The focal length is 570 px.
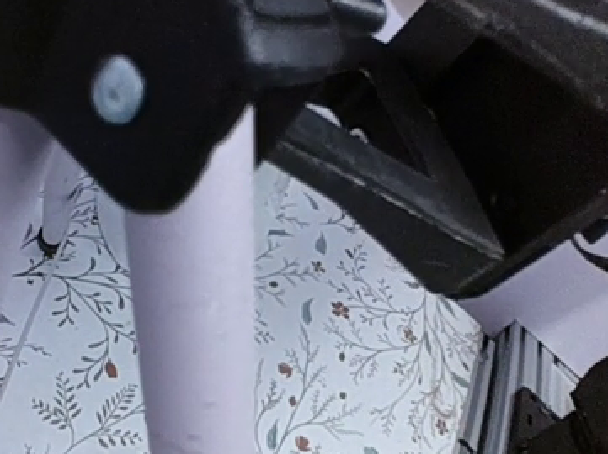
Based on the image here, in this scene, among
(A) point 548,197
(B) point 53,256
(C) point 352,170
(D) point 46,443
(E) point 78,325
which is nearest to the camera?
(C) point 352,170

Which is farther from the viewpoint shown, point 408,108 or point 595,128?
point 408,108

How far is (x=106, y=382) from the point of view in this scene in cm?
30.4

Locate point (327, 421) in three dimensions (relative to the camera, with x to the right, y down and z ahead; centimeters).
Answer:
(1.8, 13.2, 37.8)

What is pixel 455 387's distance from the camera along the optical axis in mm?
490

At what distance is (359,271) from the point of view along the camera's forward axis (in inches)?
20.91

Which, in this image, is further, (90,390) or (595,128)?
(90,390)

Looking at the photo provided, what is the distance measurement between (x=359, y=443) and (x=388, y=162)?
12.40 inches

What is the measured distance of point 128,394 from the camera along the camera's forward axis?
0.307 meters

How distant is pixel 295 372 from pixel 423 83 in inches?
11.26

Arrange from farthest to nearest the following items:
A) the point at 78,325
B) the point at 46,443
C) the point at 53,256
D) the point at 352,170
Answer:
the point at 53,256 → the point at 78,325 → the point at 46,443 → the point at 352,170

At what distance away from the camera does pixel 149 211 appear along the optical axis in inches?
1.90

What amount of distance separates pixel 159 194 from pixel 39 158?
30mm

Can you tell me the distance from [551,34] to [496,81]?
5.9 cm

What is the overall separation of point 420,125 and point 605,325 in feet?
2.000

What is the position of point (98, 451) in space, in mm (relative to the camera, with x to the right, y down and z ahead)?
(-105, 118, 271)

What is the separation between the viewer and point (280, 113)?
0.166ft

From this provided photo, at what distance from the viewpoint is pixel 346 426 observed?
1.257 feet

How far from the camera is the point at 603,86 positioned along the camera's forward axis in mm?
83

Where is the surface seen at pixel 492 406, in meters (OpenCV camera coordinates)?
(0.182, 0.166, 0.509)

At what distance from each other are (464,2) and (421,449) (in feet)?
1.296

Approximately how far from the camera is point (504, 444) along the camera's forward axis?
46.3 centimetres

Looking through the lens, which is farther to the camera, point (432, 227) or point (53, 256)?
point (53, 256)
